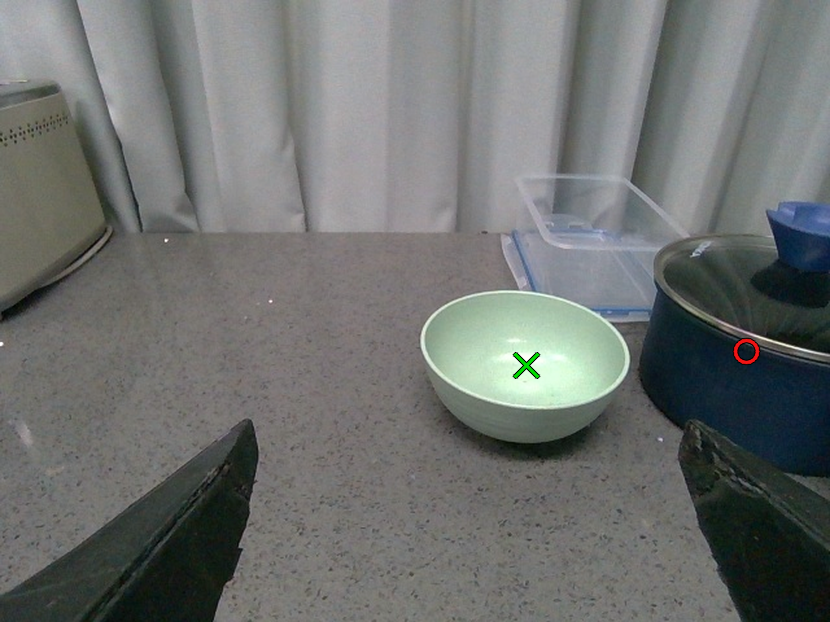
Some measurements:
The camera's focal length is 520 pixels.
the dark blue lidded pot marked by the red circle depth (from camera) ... 30.0 cm.
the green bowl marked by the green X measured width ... 12.7 cm.
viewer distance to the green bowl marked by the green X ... 40.2 cm.
